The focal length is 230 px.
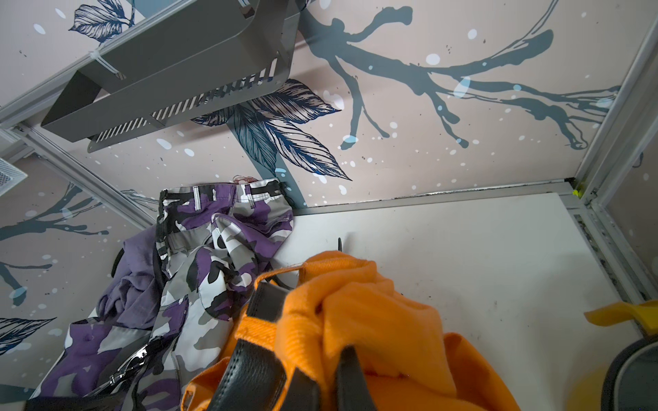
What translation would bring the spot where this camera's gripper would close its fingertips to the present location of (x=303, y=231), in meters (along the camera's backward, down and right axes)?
(-0.465, 0.013, -0.059)

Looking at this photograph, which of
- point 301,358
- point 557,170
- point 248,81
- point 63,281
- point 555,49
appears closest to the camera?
point 301,358

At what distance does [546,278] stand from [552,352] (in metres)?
0.095

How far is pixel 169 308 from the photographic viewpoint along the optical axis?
479 mm

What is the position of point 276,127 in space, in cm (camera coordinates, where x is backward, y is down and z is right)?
(-48.4, -14.8, -10.6)

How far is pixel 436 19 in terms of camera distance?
1.012ft

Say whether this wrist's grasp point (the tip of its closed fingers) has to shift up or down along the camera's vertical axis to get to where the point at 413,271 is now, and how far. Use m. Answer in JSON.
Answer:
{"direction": "down", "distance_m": 0.063}

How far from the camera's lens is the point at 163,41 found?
1.109 ft

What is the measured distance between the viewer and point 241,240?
1.647ft

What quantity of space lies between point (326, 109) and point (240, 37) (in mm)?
242

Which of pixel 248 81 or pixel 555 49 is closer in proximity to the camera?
pixel 248 81

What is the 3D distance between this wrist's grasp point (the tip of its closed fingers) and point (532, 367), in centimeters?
34.8

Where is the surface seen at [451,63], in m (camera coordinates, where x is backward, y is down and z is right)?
(-0.341, -0.193, 0.184)

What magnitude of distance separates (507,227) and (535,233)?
0.037 m

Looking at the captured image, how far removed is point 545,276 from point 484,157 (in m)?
0.208

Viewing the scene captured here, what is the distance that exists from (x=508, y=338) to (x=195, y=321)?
0.489 m

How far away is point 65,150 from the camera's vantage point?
2.111 feet

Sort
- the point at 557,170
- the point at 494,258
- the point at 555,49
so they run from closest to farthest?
the point at 555,49 → the point at 494,258 → the point at 557,170

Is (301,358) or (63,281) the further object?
(63,281)

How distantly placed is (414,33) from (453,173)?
0.262 m

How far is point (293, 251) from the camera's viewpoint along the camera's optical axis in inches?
20.90

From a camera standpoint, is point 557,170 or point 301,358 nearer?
point 301,358

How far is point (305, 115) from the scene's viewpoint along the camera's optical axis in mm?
451

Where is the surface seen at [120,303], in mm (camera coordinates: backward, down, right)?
(-540, 220, -485)

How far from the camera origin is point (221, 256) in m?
0.484

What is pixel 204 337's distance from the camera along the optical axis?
1.323 feet

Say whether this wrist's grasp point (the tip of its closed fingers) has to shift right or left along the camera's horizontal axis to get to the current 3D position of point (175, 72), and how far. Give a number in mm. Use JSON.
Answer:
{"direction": "left", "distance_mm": 158}
